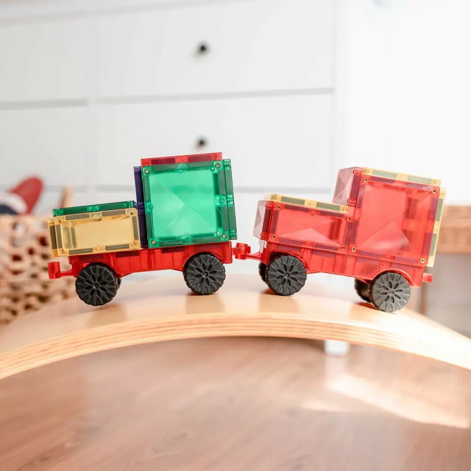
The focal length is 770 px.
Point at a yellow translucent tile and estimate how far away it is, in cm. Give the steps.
Position in the image: (97, 232)
Edge pixels: (51, 233), (138, 228)
Apparent size = sqrt((138 - 51)^2 + (233 - 228)^2) = 87 px
Real size ≈ 7.5 cm
Depth = focal length * real size / apparent size = 770 * 7.5 / 87 = 66.4 cm
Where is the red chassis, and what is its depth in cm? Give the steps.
Position in the image: (144, 259)
Edge pixels: (49, 269), (231, 250)
Apparent size = sqrt((231 - 49)^2 + (269 - 250)^2) = 183 px
Real size ≈ 16.1 cm
Depth = focal length * real size / apparent size = 770 * 16.1 / 183 = 67.7 cm
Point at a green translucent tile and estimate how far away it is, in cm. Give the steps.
Position in the image: (189, 203)
Edge pixels: (144, 206), (233, 200)
Apparent size = sqrt((233 - 144)^2 + (206 - 200)^2) = 89 px
Real size ≈ 7.7 cm
Depth = focal length * real size / apparent size = 770 * 7.7 / 89 = 66.6 cm
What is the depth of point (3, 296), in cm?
92.6
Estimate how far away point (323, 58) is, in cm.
97.3
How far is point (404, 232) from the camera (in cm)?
67.5
